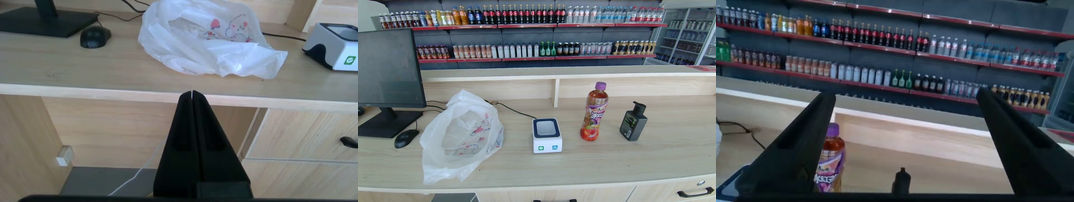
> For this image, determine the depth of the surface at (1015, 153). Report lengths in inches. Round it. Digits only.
3
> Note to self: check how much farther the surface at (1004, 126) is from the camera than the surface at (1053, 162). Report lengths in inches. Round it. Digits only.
1
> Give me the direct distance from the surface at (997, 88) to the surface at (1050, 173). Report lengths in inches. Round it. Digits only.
80
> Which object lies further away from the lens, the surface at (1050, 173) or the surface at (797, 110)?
surface at (797, 110)
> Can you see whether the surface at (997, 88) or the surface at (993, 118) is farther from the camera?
surface at (997, 88)
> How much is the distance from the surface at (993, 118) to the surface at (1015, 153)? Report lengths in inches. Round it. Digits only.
1
